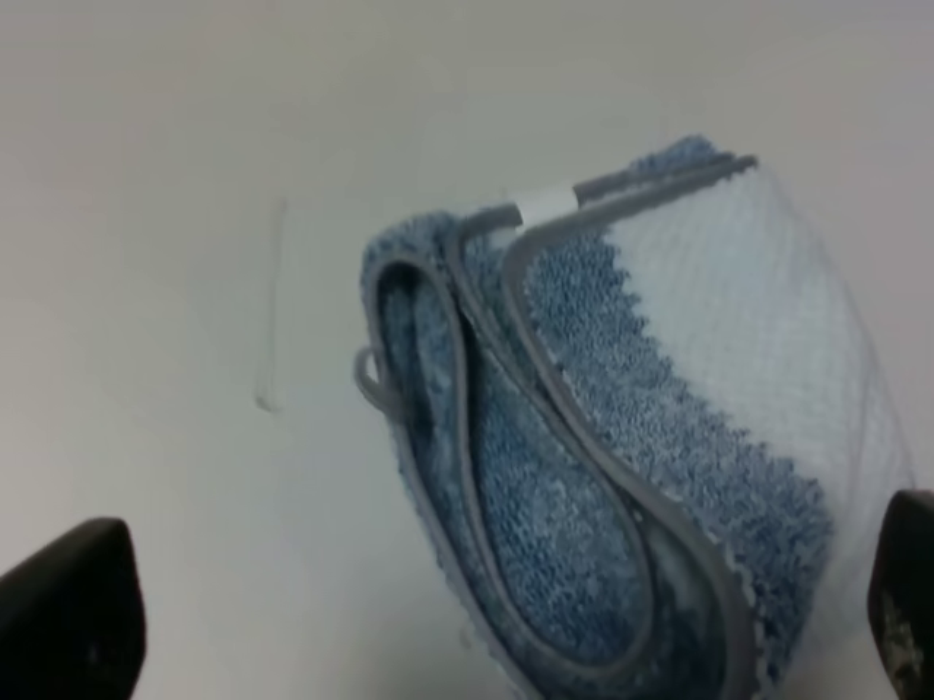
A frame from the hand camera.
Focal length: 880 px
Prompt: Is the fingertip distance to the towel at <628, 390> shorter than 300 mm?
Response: yes

